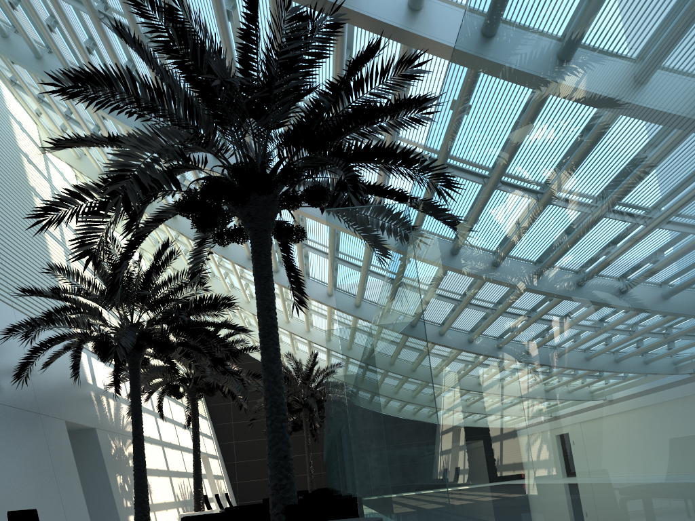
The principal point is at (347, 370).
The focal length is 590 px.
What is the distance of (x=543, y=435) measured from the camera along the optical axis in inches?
71.2

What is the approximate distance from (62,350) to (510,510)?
512 inches

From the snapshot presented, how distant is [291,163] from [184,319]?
5.29 m

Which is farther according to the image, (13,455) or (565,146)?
(13,455)

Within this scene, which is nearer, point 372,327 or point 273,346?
point 372,327

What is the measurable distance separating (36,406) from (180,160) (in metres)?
8.09

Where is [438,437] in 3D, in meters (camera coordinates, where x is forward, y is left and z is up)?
(3.34, -0.52, -0.38)

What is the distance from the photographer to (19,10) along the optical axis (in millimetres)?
12773

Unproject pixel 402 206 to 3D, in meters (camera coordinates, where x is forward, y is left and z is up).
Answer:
(3.60, -0.34, 1.00)

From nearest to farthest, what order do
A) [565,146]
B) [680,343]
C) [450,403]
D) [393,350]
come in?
[680,343], [565,146], [450,403], [393,350]

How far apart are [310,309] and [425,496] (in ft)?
63.3

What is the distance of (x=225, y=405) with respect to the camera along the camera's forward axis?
3707 centimetres

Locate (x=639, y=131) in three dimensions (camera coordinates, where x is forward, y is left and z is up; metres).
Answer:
(1.16, -0.57, 0.47)

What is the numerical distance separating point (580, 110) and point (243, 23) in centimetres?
632

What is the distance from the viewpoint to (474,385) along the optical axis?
2.52 meters

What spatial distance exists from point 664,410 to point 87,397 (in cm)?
1691

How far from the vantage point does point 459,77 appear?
7.55 feet

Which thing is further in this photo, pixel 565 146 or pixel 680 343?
pixel 565 146

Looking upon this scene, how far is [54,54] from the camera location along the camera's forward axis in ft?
45.3

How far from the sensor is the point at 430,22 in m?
7.13

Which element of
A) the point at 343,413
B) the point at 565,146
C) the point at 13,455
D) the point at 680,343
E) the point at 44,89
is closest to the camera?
the point at 680,343

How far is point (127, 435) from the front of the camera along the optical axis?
18.7 m

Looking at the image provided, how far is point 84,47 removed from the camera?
1191 centimetres
